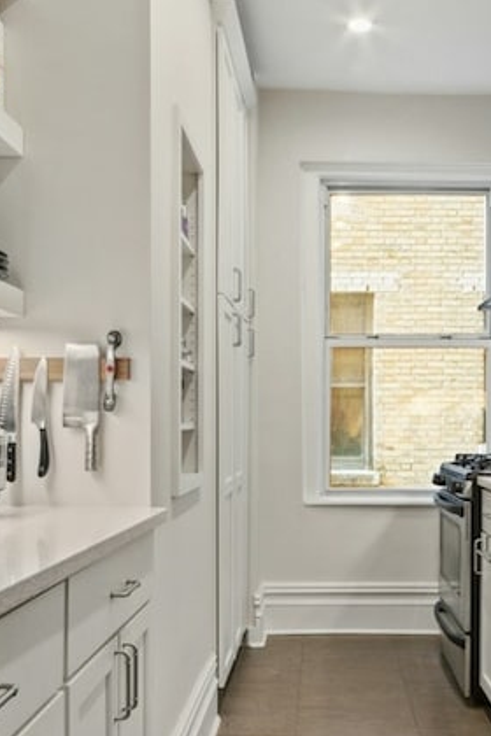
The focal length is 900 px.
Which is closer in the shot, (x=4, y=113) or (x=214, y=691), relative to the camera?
(x=4, y=113)

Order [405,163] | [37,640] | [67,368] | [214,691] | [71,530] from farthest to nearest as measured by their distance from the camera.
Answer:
[405,163] > [214,691] > [67,368] > [71,530] > [37,640]

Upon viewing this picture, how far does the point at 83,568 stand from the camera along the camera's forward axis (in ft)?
4.85

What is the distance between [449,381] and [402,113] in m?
1.46

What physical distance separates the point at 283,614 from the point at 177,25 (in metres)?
3.07

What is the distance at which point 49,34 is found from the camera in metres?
2.32

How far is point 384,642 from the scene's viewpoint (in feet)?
14.8

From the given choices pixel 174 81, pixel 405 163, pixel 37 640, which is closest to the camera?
pixel 37 640

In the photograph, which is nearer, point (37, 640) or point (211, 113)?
point (37, 640)

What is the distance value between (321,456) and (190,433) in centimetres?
199

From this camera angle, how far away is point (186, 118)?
2.84 metres

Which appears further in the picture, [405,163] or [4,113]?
[405,163]

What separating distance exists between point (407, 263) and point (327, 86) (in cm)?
102

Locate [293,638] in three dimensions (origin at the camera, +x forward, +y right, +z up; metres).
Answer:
(4.63, 0.25, -1.42)

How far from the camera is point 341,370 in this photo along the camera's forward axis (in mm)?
4969

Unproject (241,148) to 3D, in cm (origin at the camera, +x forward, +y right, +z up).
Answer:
(413, -1, 96)

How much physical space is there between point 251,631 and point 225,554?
1083mm

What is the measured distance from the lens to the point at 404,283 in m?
4.98

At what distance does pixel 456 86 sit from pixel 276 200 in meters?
1.12

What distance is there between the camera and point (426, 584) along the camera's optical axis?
4.71m

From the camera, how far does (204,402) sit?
3.10m

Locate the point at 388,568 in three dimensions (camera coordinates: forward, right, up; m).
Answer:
(4.74, 0.77, -1.08)

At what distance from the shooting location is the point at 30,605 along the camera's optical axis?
122 cm
